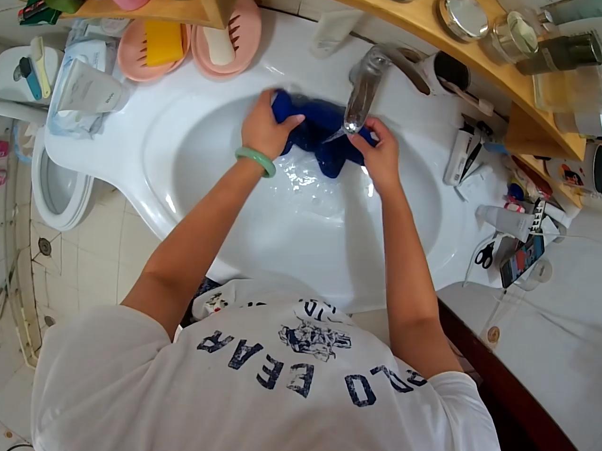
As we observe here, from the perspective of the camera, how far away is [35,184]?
0.815 m

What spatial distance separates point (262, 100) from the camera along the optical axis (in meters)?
0.417

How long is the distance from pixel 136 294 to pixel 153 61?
37.3 centimetres

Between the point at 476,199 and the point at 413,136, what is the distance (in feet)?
0.687

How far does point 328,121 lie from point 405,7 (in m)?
0.371

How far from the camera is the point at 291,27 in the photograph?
429 mm

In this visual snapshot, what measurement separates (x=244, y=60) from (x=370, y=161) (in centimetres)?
26.0

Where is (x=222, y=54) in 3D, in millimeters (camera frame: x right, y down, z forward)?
(-123, -283, 403)

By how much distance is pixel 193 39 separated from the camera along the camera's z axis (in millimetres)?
387

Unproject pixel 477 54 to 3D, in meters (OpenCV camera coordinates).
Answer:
(0.152, -0.140, 0.177)

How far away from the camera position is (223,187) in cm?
37.4

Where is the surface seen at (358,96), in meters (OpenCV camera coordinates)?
(0.090, -0.192, 0.398)

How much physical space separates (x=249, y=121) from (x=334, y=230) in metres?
0.338

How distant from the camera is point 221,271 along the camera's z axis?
551mm

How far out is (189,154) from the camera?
1.603 ft

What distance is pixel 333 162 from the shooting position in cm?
63.2

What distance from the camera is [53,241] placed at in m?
1.306
